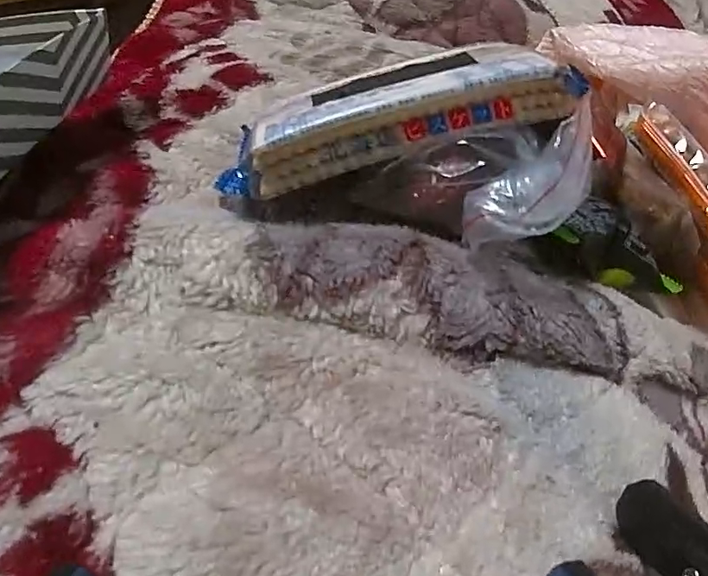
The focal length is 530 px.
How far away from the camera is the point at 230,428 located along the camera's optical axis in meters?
0.12

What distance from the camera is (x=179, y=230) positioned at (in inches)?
5.90

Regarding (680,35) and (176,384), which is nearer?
(176,384)

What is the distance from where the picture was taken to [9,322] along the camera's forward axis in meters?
0.13

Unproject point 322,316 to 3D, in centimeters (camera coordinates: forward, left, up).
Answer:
(14.3, 0.8, -0.8)

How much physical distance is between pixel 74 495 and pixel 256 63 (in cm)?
23.9

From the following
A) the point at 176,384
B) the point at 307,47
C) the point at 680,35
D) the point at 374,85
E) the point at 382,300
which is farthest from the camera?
the point at 680,35

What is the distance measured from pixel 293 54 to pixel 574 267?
0.20 m

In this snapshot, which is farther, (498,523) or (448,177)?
(448,177)

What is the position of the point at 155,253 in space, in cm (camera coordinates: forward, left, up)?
(14.5, 5.6, 1.2)

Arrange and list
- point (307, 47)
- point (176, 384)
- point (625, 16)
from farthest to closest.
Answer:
1. point (625, 16)
2. point (307, 47)
3. point (176, 384)

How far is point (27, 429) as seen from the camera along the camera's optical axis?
11.2 cm

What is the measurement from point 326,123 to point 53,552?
13.7cm

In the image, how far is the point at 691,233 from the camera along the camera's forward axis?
0.557ft

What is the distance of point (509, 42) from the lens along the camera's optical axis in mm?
408

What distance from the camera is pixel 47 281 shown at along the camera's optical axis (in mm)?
139

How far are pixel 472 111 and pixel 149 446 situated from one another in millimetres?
134

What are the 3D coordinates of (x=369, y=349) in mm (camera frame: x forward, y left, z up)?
(143, -4, -17)

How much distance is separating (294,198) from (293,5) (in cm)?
28.8

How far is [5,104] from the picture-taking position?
0.14 meters

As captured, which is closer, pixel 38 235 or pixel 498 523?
pixel 498 523

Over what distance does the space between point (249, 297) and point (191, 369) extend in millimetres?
25

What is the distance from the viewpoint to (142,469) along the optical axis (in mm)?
110
